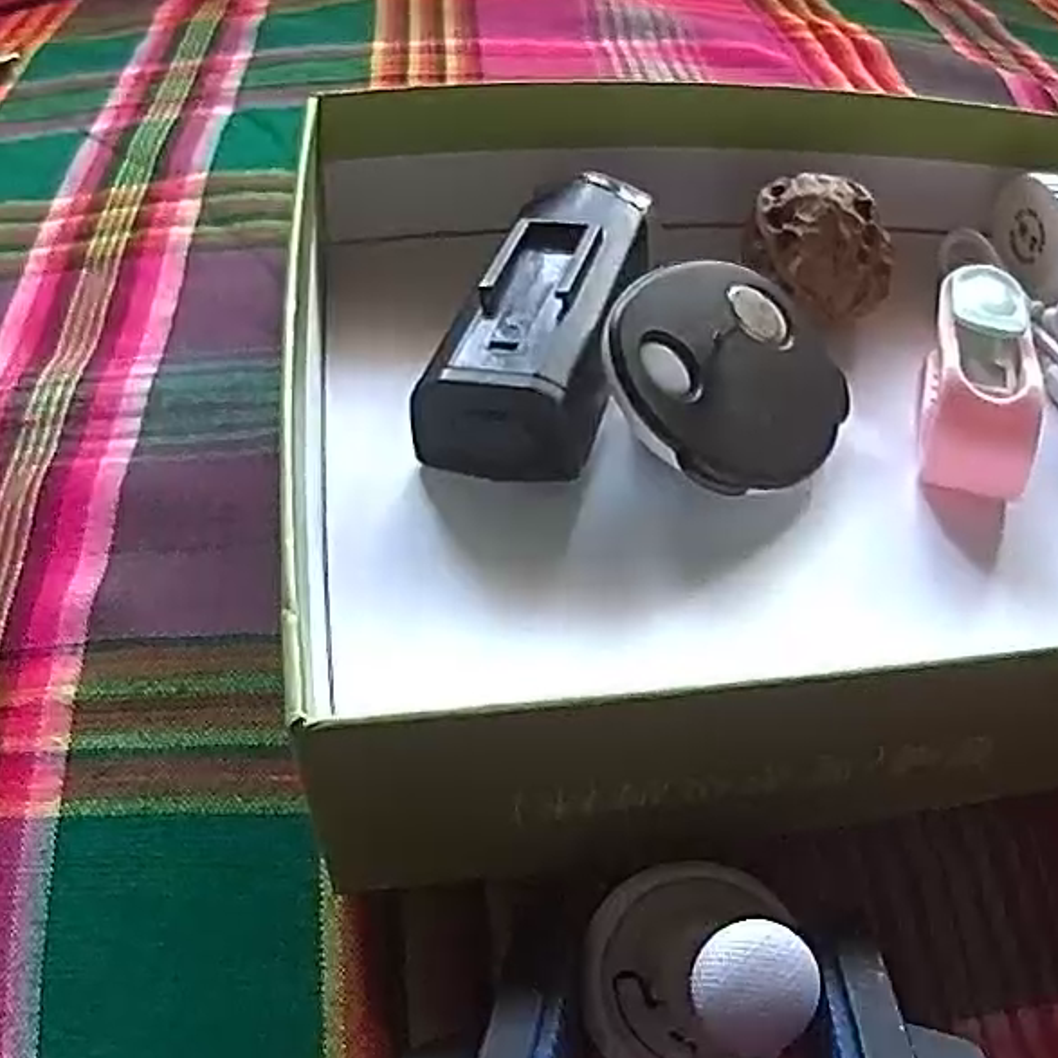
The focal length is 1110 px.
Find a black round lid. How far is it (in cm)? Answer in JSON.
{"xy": [727, 377], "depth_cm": 16.9}
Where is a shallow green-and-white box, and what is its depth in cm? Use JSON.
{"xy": [673, 774], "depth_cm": 12.0}
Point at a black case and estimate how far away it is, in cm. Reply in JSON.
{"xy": [519, 332], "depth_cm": 16.5}
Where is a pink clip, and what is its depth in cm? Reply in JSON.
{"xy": [983, 395], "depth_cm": 17.6}
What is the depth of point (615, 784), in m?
0.119
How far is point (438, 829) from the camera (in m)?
0.119
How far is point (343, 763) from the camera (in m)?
0.106
